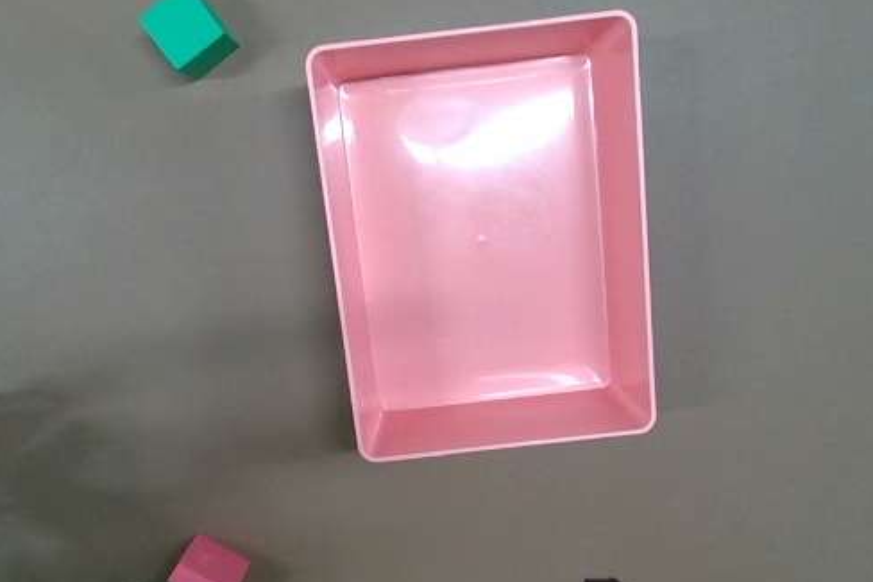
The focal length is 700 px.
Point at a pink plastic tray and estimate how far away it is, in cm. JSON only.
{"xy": [483, 163], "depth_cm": 60.6}
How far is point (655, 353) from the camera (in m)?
0.644
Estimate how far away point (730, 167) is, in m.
0.606
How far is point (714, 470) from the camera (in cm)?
66.9
